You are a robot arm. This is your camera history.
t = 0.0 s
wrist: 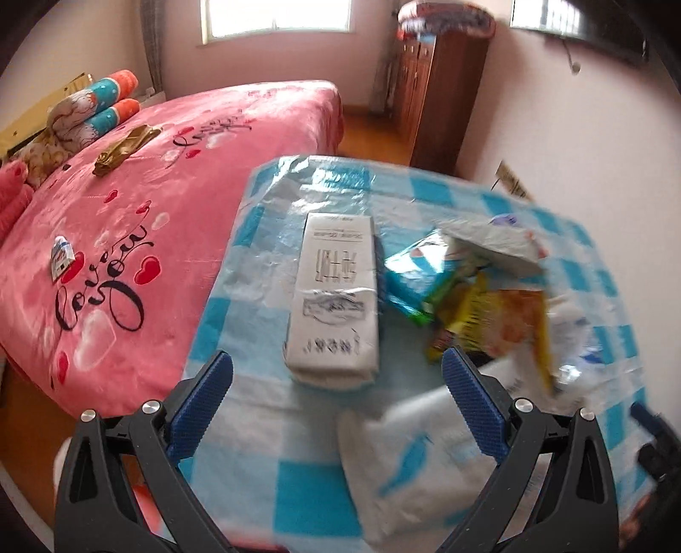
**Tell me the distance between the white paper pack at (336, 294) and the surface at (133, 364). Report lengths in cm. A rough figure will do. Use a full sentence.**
The real-world distance between the white paper pack at (336, 294) and the surface at (133, 364) is approximately 28 cm.

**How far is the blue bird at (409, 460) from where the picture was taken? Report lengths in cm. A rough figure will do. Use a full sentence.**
Looking through the camera, the blue bird at (409, 460) is about 12 cm away.

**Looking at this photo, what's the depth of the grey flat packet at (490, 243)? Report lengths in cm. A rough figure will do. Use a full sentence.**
In this image, the depth of the grey flat packet at (490, 243) is roughly 17 cm.

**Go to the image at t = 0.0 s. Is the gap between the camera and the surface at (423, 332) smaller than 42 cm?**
Yes

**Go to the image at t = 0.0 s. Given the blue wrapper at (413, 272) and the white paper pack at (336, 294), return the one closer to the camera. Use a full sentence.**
Comparing the blue wrapper at (413, 272) with the white paper pack at (336, 294), the nearer to the camera is the white paper pack.

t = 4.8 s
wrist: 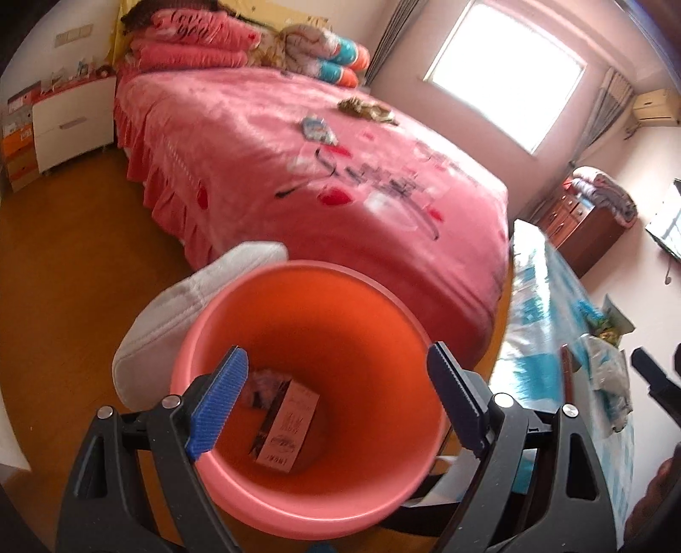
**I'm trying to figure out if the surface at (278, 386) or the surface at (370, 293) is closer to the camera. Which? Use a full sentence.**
Out of the surface at (278, 386) and the surface at (370, 293), closest to the camera is the surface at (370, 293).

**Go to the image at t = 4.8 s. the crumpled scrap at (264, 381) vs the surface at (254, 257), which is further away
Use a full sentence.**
For the crumpled scrap at (264, 381) versus the surface at (254, 257), the deeper object is the crumpled scrap at (264, 381).

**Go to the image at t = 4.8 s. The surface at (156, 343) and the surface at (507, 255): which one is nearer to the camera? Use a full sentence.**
In the comparison between the surface at (156, 343) and the surface at (507, 255), the closer to the camera is the surface at (156, 343).

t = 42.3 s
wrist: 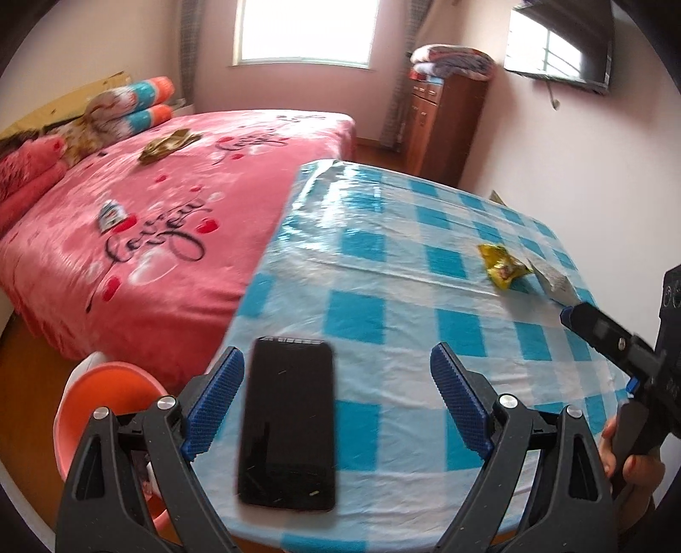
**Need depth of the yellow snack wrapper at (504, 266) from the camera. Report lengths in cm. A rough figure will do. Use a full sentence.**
The image puts the yellow snack wrapper at (504, 266) at a depth of 29 cm.

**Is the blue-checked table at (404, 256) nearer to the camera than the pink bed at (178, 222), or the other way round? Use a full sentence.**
Out of the pink bed at (178, 222) and the blue-checked table at (404, 256), closest to the camera is the blue-checked table.

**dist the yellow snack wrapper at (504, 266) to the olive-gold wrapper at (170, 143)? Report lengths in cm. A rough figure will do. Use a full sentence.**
The 3D distance between the yellow snack wrapper at (504, 266) and the olive-gold wrapper at (170, 143) comes to 121 cm.

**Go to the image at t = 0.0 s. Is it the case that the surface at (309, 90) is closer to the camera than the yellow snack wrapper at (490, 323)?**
No

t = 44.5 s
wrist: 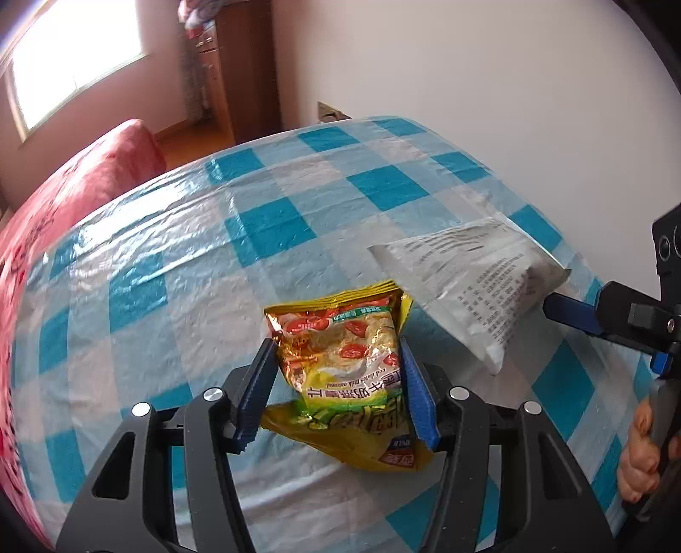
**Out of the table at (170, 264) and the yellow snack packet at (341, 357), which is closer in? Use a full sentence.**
The nearer to the camera, of the table at (170, 264) and the yellow snack packet at (341, 357), is the yellow snack packet.

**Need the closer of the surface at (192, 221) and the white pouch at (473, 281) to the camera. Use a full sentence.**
Out of the surface at (192, 221) and the white pouch at (473, 281), closest to the camera is the white pouch at (473, 281).

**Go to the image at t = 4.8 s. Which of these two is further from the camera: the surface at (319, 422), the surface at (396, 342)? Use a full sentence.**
Of the two, the surface at (319, 422) and the surface at (396, 342), the farther is the surface at (319, 422).

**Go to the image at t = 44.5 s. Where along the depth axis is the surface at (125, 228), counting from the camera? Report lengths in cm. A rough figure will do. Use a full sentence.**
In camera coordinates, the surface at (125, 228) has a depth of 19 cm.

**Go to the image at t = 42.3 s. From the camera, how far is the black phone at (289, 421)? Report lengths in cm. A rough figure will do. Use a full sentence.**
The camera is separated from the black phone at (289, 421) by 16 cm.

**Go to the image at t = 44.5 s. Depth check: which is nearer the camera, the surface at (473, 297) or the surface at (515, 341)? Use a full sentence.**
Between the surface at (515, 341) and the surface at (473, 297), the nearer to the camera turns out to be the surface at (473, 297).

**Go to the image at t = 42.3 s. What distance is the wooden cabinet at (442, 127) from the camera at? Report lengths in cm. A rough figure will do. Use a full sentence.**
The camera is separated from the wooden cabinet at (442, 127) by 137 cm.

